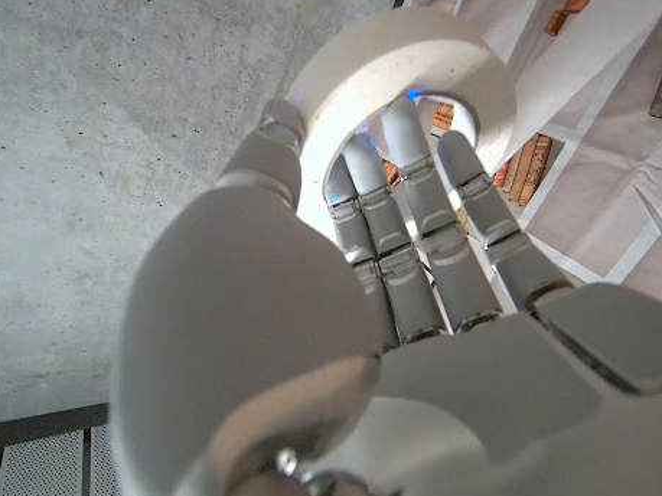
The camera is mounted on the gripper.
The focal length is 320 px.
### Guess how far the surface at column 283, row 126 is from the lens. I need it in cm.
Close to 11.3 cm.

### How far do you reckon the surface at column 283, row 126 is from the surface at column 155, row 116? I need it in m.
0.880 m

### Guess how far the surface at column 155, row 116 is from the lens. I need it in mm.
It's about 847 mm away.

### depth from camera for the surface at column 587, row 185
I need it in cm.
It's about 42.8 cm away.

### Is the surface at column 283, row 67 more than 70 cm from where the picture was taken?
yes

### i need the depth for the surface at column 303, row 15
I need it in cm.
Approximately 86.1 cm.

